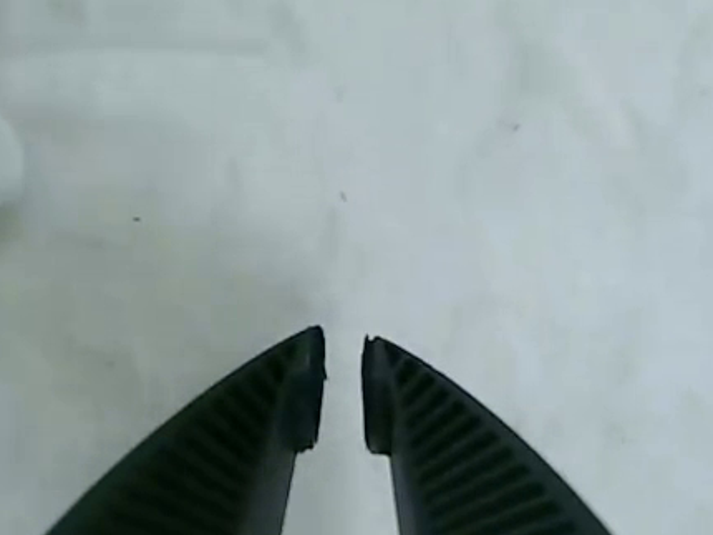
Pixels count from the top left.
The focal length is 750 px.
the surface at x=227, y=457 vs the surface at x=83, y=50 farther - the surface at x=83, y=50
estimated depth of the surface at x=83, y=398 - 158 mm
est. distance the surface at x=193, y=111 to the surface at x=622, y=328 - 104 mm
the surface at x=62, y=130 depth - 153 mm
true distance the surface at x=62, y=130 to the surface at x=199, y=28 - 34 mm
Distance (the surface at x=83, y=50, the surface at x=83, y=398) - 71 mm
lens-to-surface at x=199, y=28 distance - 153 mm
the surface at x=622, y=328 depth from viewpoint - 166 mm
